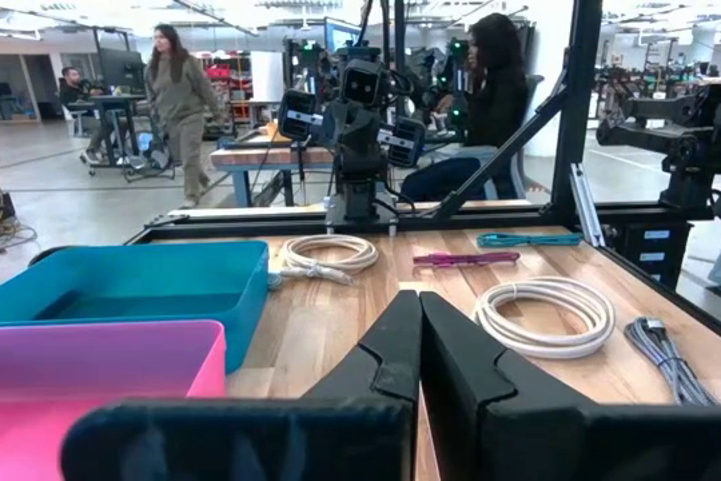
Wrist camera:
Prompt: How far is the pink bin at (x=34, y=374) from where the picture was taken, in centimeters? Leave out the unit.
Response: 33.6

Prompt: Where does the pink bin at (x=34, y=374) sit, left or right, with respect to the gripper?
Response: left

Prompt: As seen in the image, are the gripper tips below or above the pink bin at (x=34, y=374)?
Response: above

